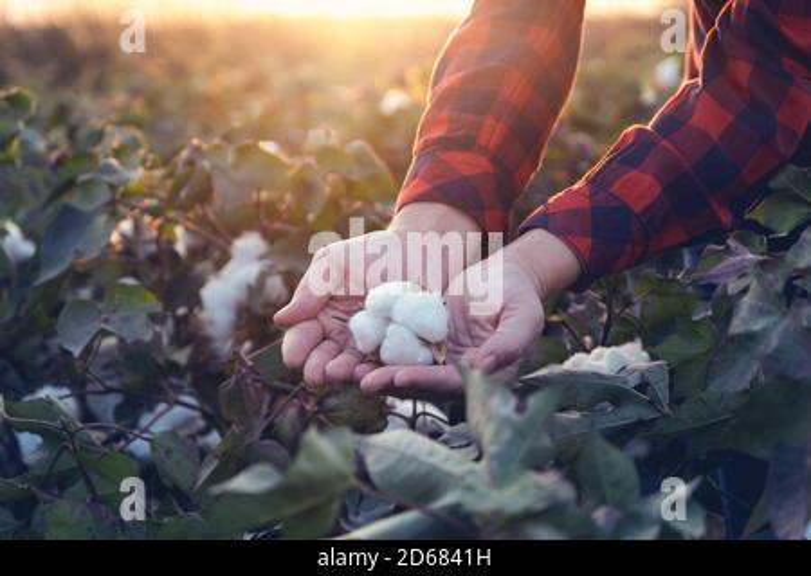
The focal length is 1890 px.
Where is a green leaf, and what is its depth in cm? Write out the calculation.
Location: (296, 490)
Opposite edges: (226, 531), (354, 456)
Apparent span = √((354 - 226)² + (531 - 456)²) = 148 px
Physical span ≈ 11.0 cm
Depth = focal length × physical span / apparent span = 1890 × 11.0 / 148 = 140.5 cm
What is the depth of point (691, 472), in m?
1.691
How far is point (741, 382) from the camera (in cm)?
159.9
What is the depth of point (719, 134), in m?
1.905
